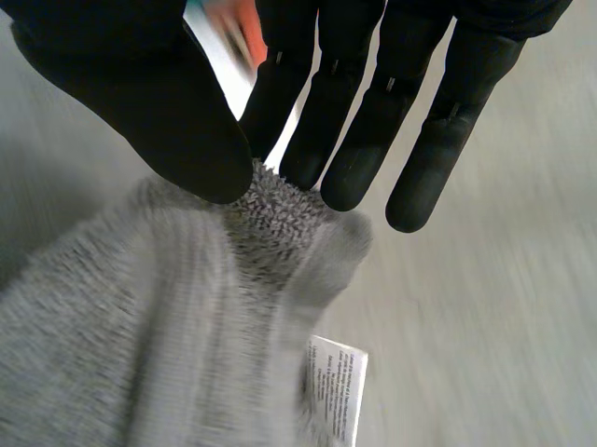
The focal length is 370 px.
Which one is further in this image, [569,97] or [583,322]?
[569,97]

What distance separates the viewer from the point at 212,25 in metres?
0.485

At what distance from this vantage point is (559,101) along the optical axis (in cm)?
59.3

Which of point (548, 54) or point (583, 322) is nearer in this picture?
point (583, 322)

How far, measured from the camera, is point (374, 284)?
2.043ft

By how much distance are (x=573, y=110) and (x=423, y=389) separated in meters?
0.499

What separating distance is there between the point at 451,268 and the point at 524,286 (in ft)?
0.332

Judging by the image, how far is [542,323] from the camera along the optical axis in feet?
1.668

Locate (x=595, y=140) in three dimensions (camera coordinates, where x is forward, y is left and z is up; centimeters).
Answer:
(55.4, -45.7, 12.3)

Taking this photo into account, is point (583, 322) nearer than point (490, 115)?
Yes

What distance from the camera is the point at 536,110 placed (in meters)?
0.603

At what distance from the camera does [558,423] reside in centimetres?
46.8

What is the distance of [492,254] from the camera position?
562 mm

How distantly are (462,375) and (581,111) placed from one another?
45.3 centimetres

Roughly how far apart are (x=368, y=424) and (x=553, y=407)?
24.8cm

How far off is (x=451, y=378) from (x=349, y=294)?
198 millimetres

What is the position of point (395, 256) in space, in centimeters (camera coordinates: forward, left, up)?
(62.2, -17.0, -6.1)

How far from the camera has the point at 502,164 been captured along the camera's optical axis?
0.599 meters

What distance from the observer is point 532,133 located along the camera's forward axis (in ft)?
1.951

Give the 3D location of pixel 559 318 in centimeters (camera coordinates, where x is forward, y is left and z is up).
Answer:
(50.2, -36.4, -13.6)

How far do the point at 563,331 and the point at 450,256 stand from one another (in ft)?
0.580
